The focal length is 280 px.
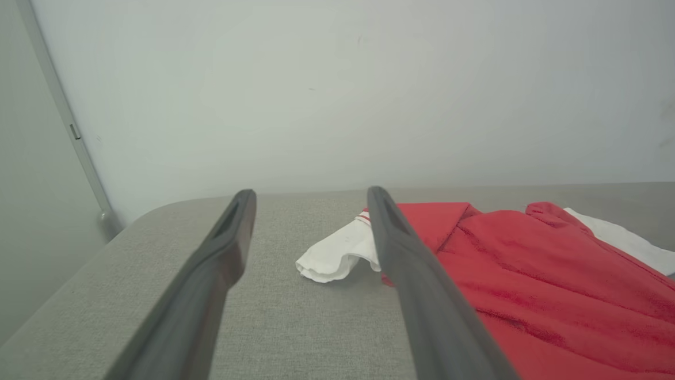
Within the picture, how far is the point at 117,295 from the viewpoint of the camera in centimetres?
29.9

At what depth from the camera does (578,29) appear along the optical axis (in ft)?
1.805

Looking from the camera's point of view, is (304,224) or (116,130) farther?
(116,130)

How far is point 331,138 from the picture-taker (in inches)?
24.94

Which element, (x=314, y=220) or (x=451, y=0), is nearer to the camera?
(x=314, y=220)

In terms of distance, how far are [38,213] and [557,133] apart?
1.119 meters

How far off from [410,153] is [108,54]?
2.218 ft

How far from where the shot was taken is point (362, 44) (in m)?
0.547

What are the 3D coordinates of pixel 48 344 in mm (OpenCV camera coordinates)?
(-280, 151, 251)

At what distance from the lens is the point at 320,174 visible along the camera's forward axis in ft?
2.209

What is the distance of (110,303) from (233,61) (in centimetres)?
46.6

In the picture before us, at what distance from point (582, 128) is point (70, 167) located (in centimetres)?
115.9

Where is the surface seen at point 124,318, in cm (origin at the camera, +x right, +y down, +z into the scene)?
(-21.3, 12.9, 27.1)

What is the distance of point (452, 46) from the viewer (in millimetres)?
557

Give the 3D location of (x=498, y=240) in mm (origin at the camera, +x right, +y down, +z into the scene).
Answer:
(173, 55, 312)

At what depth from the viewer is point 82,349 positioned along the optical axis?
244mm

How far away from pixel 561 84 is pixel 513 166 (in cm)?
20.0

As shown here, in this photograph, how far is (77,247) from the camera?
596 millimetres

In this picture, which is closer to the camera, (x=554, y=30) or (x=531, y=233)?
(x=531, y=233)

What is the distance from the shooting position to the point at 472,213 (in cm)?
37.7

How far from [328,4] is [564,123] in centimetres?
58.6

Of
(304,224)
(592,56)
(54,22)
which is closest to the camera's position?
(304,224)

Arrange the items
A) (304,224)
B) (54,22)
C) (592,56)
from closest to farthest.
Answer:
(304,224) → (54,22) → (592,56)
